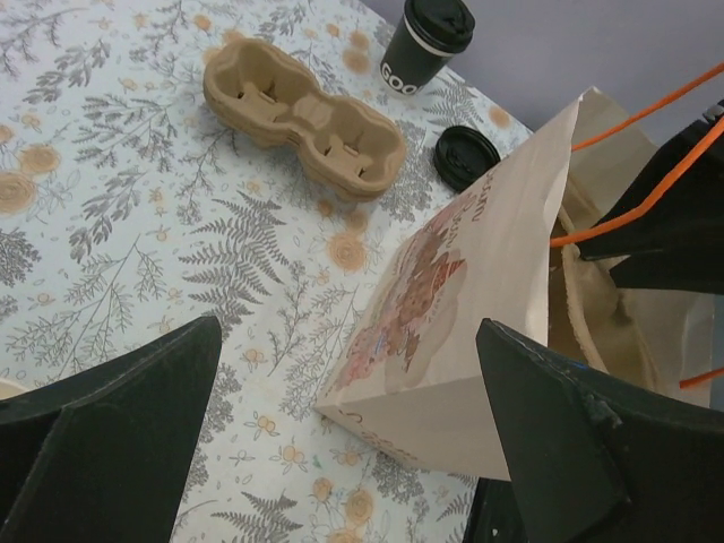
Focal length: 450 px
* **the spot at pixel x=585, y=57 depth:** 0.627 m
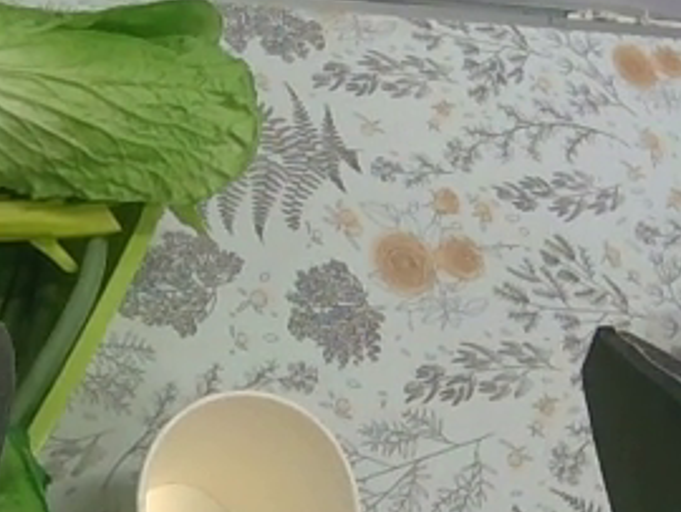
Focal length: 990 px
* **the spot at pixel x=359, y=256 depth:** 0.573 m
